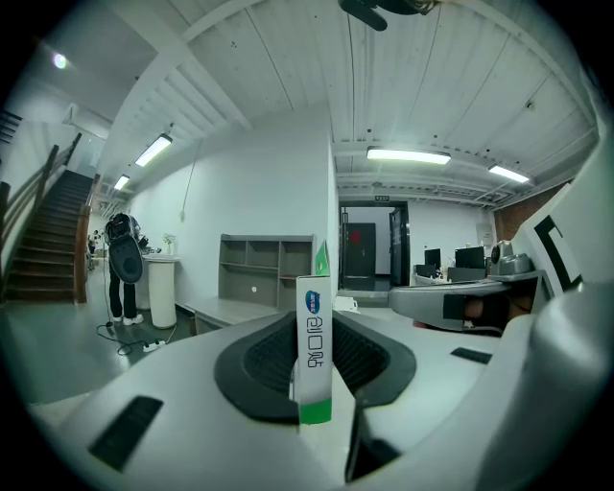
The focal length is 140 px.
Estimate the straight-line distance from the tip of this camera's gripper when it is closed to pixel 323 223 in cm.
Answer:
106.8

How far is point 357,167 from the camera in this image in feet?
8.316

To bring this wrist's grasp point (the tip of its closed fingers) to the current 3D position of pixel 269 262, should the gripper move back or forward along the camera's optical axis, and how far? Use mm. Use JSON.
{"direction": "forward", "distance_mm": 1097}

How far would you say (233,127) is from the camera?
4.928ft

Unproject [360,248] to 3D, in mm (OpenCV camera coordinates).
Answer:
(1549, 174, 4147)

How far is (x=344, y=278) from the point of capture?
4.112m

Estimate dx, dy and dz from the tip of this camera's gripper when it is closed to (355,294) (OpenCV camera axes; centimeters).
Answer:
(118.2, 125.2, 331.1)

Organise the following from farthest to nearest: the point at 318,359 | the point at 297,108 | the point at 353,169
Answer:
the point at 353,169
the point at 297,108
the point at 318,359

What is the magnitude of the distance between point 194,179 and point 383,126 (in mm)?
2623

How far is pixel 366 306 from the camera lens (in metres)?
3.125

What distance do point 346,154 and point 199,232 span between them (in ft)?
7.325

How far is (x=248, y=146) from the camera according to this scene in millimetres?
1393

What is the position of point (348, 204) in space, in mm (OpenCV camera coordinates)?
(1088, -1025, 3722)

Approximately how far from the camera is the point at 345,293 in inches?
136.14

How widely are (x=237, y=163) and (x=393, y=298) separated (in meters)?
1.802

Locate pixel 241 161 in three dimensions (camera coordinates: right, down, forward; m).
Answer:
(-0.731, -0.896, 1.387)

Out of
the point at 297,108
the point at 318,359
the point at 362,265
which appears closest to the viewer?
the point at 318,359

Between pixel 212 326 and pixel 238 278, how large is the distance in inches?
18.88

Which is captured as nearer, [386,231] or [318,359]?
[318,359]

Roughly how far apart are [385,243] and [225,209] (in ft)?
13.909

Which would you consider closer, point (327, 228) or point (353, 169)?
point (327, 228)

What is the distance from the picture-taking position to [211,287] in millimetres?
1315

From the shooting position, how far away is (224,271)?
122.8cm

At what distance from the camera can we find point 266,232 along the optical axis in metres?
1.244

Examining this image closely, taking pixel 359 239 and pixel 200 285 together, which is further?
pixel 359 239

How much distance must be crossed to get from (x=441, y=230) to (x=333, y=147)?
3767 mm

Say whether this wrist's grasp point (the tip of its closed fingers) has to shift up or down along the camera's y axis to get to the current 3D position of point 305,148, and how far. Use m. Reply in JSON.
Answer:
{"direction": "up", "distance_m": 0.971}
